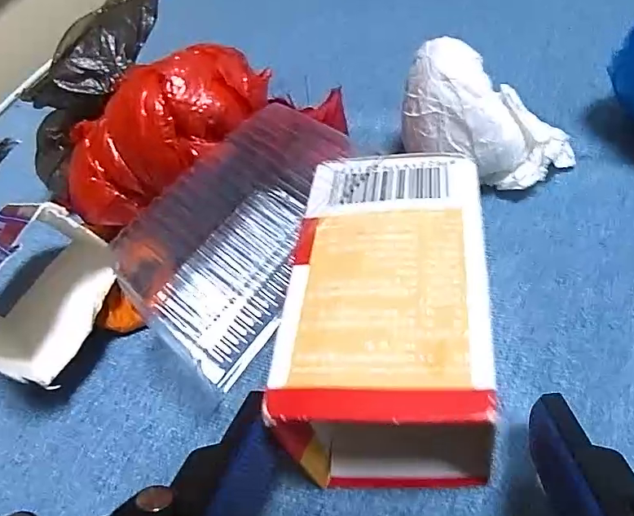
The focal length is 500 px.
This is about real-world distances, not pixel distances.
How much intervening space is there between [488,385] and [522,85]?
20.1 centimetres

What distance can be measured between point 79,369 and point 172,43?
32.4 centimetres

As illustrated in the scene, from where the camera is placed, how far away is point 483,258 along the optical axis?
0.111 m

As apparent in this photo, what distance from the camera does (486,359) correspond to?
9.3cm

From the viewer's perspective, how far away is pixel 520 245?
16.8 cm

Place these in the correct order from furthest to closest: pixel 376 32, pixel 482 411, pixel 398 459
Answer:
pixel 376 32 → pixel 398 459 → pixel 482 411

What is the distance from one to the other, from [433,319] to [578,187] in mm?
118

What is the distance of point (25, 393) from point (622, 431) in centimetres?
22.0

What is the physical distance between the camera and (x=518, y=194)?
0.184m

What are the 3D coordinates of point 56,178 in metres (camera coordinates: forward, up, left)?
(0.241, 0.042, 0.141)

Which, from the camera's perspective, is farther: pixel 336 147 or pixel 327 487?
pixel 336 147

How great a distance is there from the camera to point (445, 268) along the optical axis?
111mm

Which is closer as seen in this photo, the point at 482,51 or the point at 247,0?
the point at 482,51

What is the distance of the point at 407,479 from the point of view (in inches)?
4.80

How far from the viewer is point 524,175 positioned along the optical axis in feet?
0.584

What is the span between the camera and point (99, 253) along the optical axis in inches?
6.81

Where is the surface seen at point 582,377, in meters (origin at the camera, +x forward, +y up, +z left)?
(0.129, -0.035, -0.077)

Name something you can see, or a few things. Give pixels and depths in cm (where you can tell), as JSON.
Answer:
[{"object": "white wad", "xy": [464, 117], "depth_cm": 16.7}, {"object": "red bag", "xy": [165, 133]}, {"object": "orange carton", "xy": [387, 296], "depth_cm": 10.9}, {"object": "ribbed clear tray", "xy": [228, 254]}]
